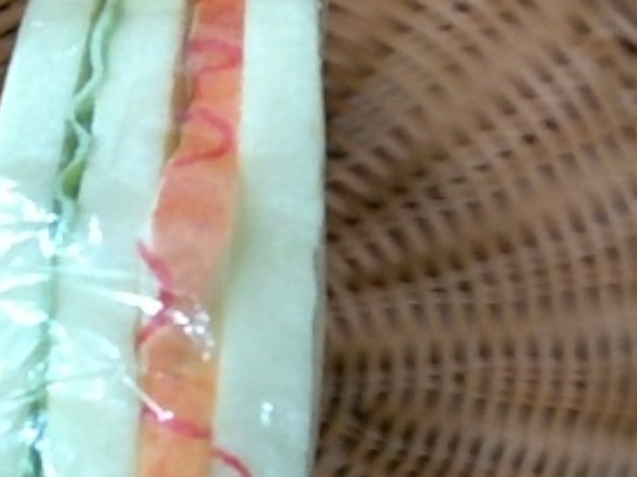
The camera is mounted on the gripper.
Q1. Less than 100 mm between the lens and the basket weave at <573, 116>?
A1. no

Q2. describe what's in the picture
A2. A close-up of a plastic-wrapped white-bread sandwich with green and orange layers, next to brown wicker weave.

Q3. Could you check which is nearer to the camera, the sandwich at <158, 325> or the point at <401, 397>? Answer in a sentence.
A3. The sandwich at <158, 325> is closer.

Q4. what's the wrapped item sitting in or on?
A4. The wrapped sandwich is sitting in or on a brown woven basket.

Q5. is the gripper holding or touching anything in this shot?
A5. No gripper fingers are visible, so I can't see it holding or touching anything.

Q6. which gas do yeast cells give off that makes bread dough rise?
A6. Carbon dioxide

Q7. What is the Euclidean distance between the sandwich at <158, 325> and the basket weave at <573, 116>? Tell me briefly.
A7. About 107 mm apart.

Q8. Quick one: depth of the point at <594, 475>? Answer in a sentence.
A8. It's roughly 205 mm from the lens.

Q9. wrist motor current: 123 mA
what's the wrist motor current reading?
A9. 123 mA

